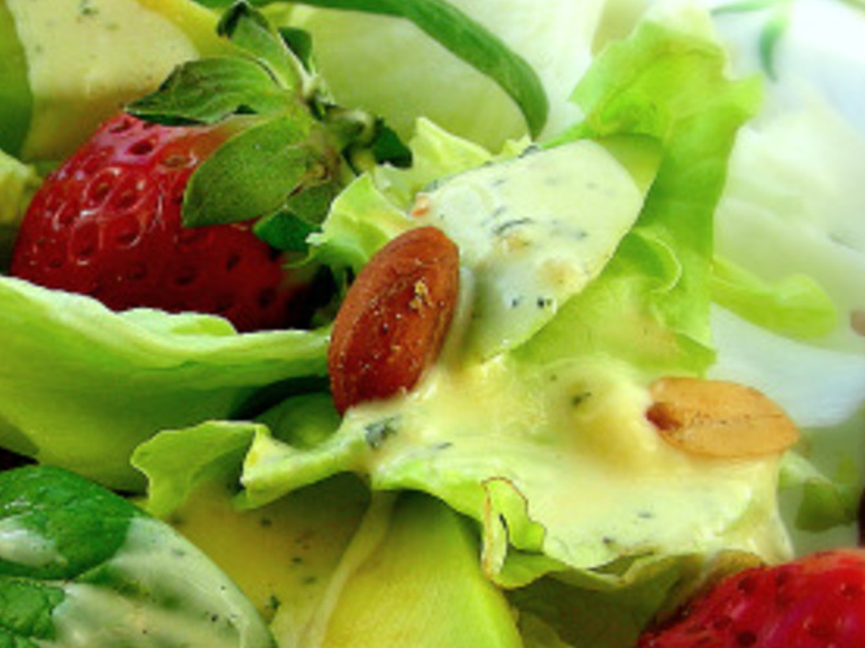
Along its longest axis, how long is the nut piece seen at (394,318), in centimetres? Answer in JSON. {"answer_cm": 2.1}
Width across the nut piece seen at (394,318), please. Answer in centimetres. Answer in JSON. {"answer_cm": 1.1}
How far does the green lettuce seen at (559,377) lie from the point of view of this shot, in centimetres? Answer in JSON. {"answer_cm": 27.4}
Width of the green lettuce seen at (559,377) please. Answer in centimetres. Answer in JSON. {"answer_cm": 5.7}
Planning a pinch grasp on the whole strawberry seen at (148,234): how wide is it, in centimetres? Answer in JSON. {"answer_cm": 3.0}
